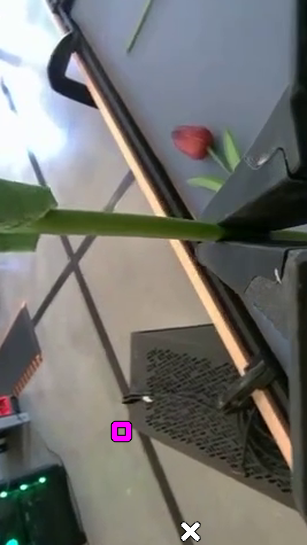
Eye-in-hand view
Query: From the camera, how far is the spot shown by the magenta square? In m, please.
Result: It's 1.85 meters away.
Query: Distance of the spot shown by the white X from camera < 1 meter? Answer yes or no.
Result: No.
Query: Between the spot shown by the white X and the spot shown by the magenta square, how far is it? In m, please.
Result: Straight line: 0.53 meters.
